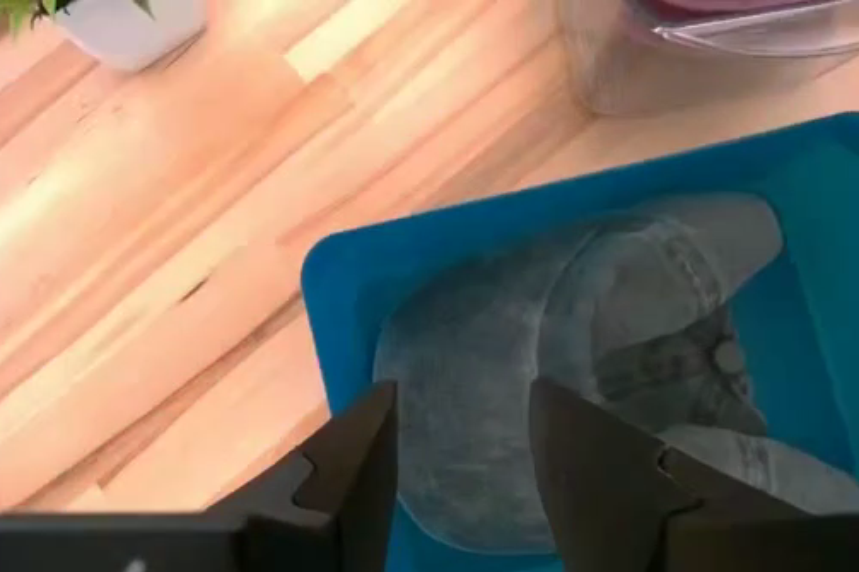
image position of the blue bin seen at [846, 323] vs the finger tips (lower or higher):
higher
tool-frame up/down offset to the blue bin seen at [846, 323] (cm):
down: 4.4
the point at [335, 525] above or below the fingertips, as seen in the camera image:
below
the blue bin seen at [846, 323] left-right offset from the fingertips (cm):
right: 20.6
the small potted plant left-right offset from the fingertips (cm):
left: 15.5
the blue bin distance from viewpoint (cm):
27.5
